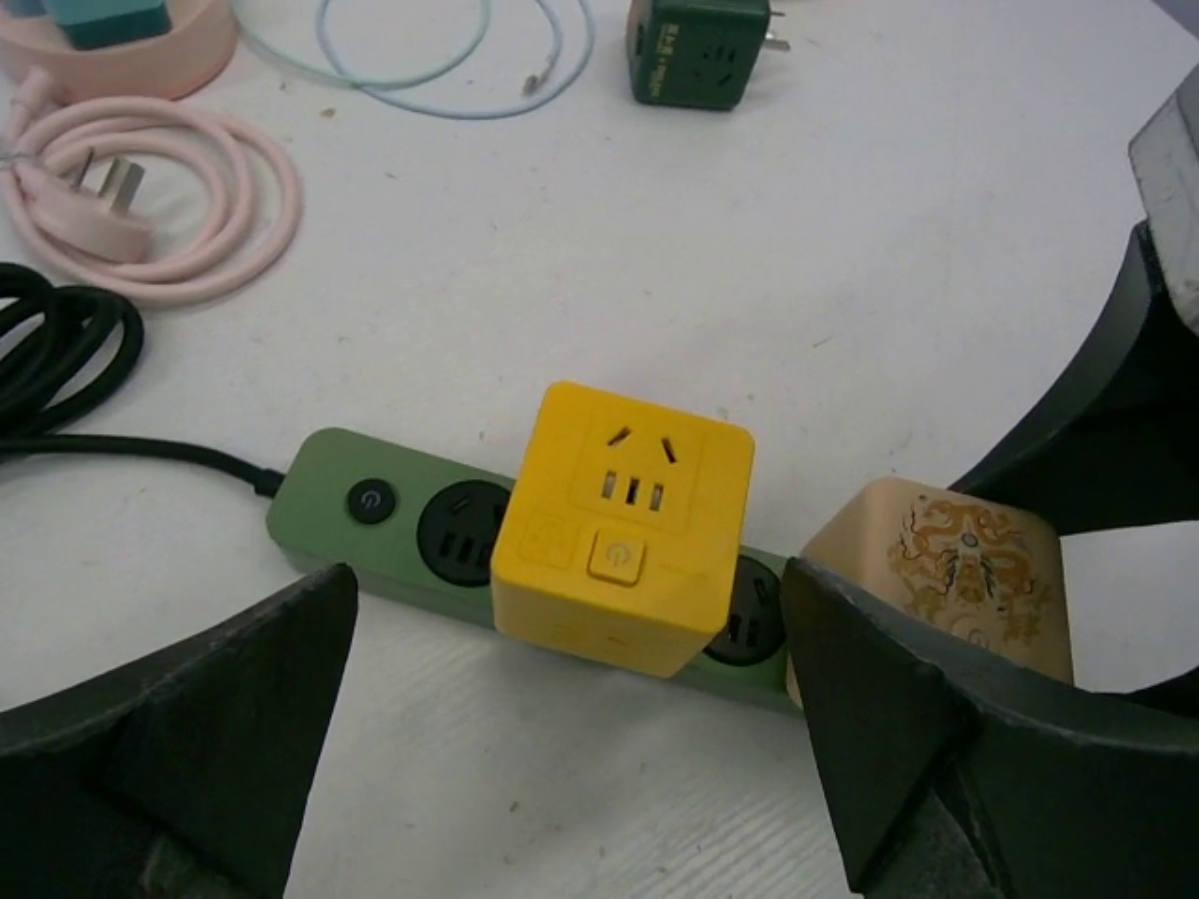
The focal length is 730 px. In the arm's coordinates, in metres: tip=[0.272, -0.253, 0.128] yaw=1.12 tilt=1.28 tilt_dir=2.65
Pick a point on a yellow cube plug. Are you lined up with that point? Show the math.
Yellow cube plug: at (626, 525)
Spot straight below the gripper: (559, 611)
Gap right in the image ≈ 0.016 m
Gap up in the image ≈ 0.020 m
Image right, in the arm's axes = (cos(yaw), sin(yaw)) = (cos(1.12), sin(1.12)) = (0.436, 0.900)
Image up, in the arm's axes = (-sin(yaw), cos(yaw)) = (-0.900, 0.436)
Move = gap right * image right + gap up * image up = 0.016 * (0.436, 0.900) + 0.020 * (-0.900, 0.436) = (-0.011, 0.023) m
New position = tip + move = (0.272, -0.253) + (-0.011, 0.023) = (0.261, -0.230) m
Distance to move = sqrt((-0.011)^2 + 0.023^2) = 0.025 m
Lined up (within 0.02 m)? 0.025 >= 0.02, so no
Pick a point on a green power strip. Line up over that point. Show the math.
Green power strip: at (325, 491)
Spot straight below the gripper: (559, 611)
Gap right in the image ≈ -0.074 m
Gap up in the image ≈ 0.051 m
Image right, in the arm's axes = (cos(yaw), sin(yaw)) = (cos(1.12), sin(1.12)) = (0.436, 0.900)
Image up, in the arm's axes = (-sin(yaw), cos(yaw)) = (-0.900, 0.436)
Move = gap right * image right + gap up * image up = -0.074 * (0.436, 0.900) + 0.051 * (-0.900, 0.436) = (-0.078, -0.044) m
New position = tip + move = (0.272, -0.253) + (-0.078, -0.044) = (0.194, -0.297) m
Distance to move = sqrt((-0.078)^2 + (-0.044)^2) = 0.090 m
Already lined up (within 0.02 m)? 0.090 >= 0.02, so no
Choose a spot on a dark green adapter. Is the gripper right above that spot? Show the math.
Dark green adapter: at (703, 51)
Spot straight below the gripper: (559, 611)
Gap right in the image ≈ 0.065 m
Gap up in the image ≈ 0.281 m
Image right, in the arm's axes = (cos(yaw), sin(yaw)) = (cos(1.12), sin(1.12)) = (0.436, 0.900)
Image up, in the arm's axes = (-sin(yaw), cos(yaw)) = (-0.900, 0.436)
Move = gap right * image right + gap up * image up = 0.065 * (0.436, 0.900) + 0.281 * (-0.900, 0.436) = (-0.225, 0.181) m
New position = tip + move = (0.272, -0.253) + (-0.225, 0.181) = (0.047, -0.072) m
Distance to move = sqrt((-0.225)^2 + 0.181^2) = 0.289 m
Lined up (within 0.02 m)? 0.289 >= 0.02, so no
